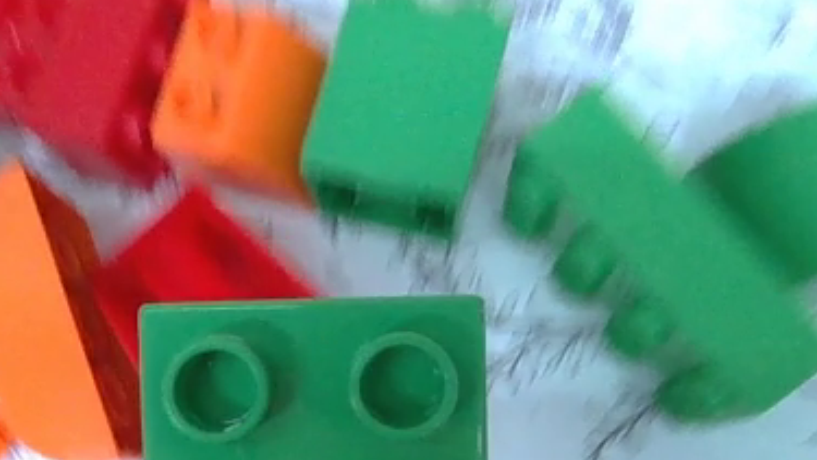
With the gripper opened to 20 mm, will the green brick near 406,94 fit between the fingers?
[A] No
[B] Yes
A
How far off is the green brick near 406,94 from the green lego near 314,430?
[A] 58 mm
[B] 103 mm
B
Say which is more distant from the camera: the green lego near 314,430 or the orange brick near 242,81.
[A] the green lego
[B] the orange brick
B
